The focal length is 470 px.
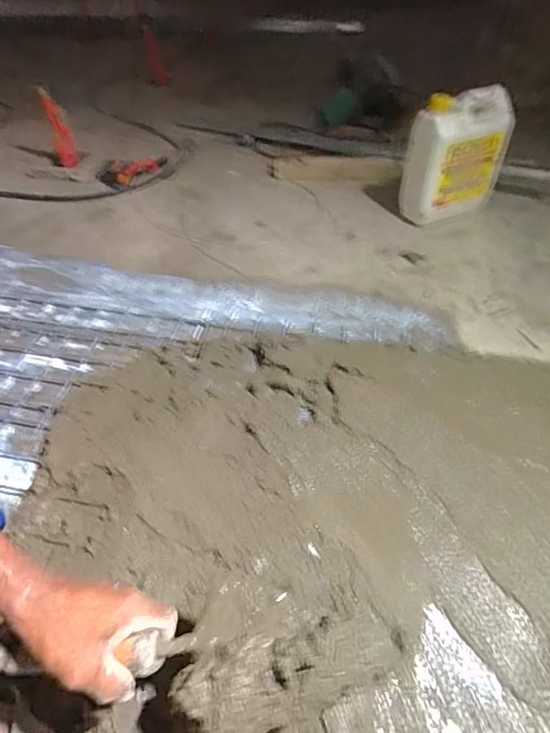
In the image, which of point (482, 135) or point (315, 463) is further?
point (482, 135)

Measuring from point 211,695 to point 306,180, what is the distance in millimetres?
1212

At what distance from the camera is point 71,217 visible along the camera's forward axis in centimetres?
121.1

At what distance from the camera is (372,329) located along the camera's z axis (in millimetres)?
866

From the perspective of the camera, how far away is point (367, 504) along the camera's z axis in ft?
1.991

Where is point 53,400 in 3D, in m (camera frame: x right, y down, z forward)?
(-0.354, 0.054, 0.744)

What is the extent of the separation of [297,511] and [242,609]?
19.1cm

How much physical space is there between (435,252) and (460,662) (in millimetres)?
788

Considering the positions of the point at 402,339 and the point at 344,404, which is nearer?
the point at 344,404

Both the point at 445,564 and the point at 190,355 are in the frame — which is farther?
the point at 190,355

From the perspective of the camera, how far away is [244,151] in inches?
57.84

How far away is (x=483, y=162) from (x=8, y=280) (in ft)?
3.449

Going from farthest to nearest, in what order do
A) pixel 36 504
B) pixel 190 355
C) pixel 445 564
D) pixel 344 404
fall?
pixel 190 355 → pixel 344 404 → pixel 36 504 → pixel 445 564

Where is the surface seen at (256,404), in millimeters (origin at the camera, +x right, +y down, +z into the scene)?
(-29, 60, 727)

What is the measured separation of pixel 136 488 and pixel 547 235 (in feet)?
3.307

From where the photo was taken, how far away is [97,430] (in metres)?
0.683

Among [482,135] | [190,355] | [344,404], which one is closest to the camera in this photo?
[344,404]

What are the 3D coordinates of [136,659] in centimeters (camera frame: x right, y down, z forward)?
(-10.9, 23.1, 36.8)

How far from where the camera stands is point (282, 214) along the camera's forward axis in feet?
3.732

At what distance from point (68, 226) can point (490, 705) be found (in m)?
1.262

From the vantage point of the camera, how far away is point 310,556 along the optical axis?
1.845 feet

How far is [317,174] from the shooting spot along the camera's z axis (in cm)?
129.0

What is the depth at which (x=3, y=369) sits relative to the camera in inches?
31.60
